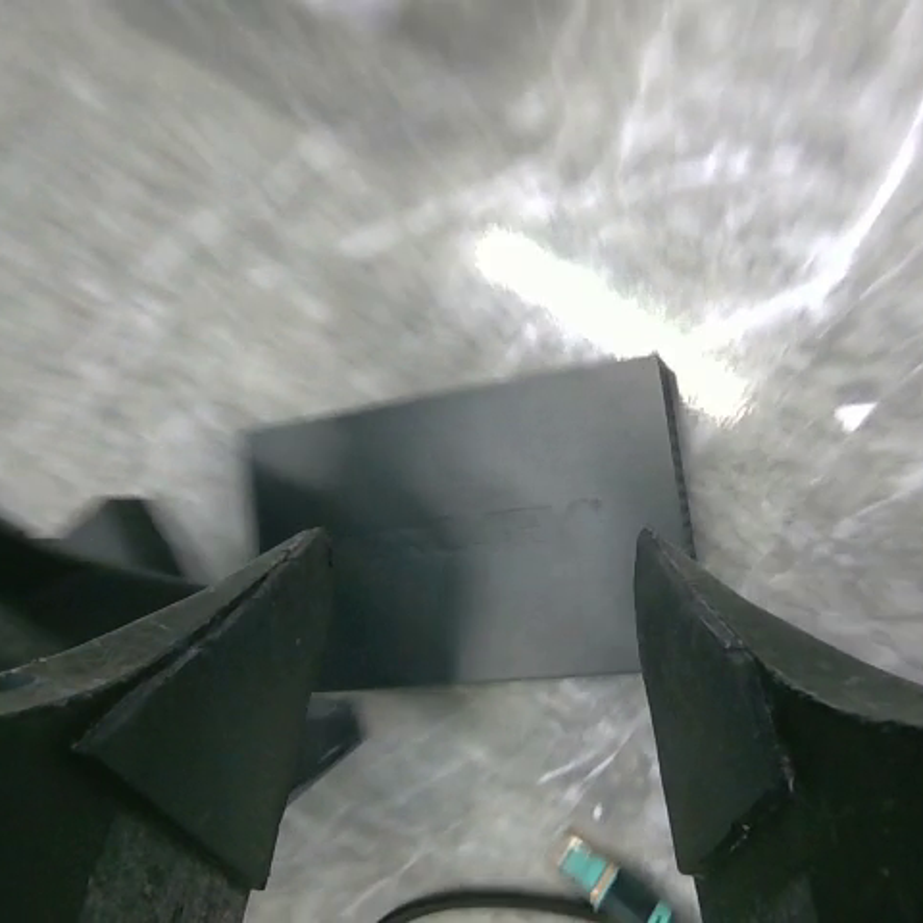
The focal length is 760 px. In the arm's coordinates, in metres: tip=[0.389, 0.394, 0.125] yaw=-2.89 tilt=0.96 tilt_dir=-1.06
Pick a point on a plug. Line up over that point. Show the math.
Plug: at (602, 877)
Going straight down, the gripper lands at: (596, 526)
Error right in the picture ≈ -0.003 m
Error up in the picture ≈ -0.120 m
Picture right, in the arm's axes = (cos(yaw), sin(yaw)) = (cos(-2.89), sin(-2.89)) = (-0.969, -0.249)
Picture up, in the arm's axes = (-sin(yaw), cos(yaw)) = (0.249, -0.969)
Move = error right * picture right + error up * picture up = -0.003 * (-0.969, -0.249) + (-0.120) * (0.249, -0.969) = (-0.027, 0.117) m
Target = tip + move = (0.389, 0.394) + (-0.027, 0.117) = (0.362, 0.511) m
Distance to move = sqrt((-0.027)^2 + 0.117^2) = 0.120 m
Lined up before the move (within 0.02 m)? 0.120 >= 0.02, so no
